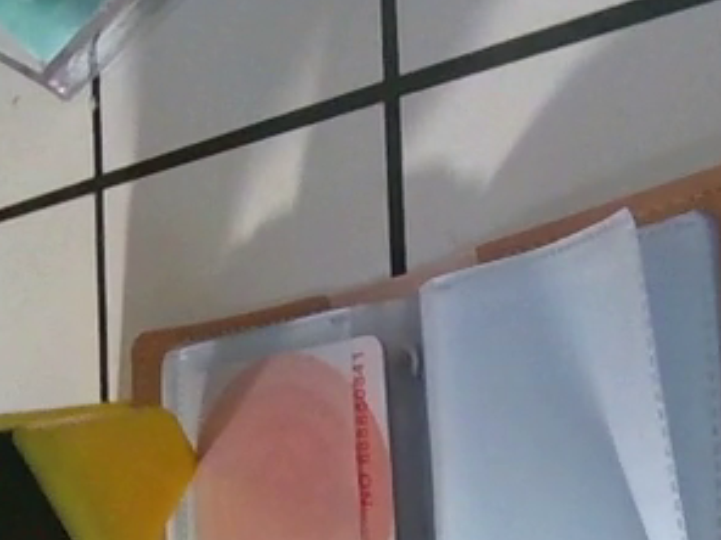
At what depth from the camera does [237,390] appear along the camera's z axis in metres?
0.189

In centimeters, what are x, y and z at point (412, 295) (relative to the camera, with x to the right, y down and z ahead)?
(0.9, 0.5, 17.2)

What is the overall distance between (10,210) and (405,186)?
0.490ft

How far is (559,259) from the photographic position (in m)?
0.140

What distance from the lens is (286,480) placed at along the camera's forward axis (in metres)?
0.176

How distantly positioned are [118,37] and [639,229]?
15.5 cm

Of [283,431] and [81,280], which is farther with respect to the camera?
[81,280]

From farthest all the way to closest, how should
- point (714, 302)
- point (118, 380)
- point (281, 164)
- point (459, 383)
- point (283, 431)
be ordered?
point (118, 380), point (281, 164), point (283, 431), point (459, 383), point (714, 302)

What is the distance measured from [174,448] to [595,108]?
10.3 cm

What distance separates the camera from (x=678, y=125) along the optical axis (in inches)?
5.60

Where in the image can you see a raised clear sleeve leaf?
[571, 514]

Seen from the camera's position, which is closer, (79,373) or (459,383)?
(459,383)

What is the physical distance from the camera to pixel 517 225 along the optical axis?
6.33 inches

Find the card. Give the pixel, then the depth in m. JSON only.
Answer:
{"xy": [278, 487], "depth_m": 0.177}

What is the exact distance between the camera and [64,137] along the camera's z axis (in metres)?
0.263

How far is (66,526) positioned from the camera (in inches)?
6.46

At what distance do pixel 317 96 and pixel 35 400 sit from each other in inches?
5.03

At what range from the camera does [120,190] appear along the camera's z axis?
9.59 inches

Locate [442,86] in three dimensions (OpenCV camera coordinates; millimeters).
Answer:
(15, -32, 174)
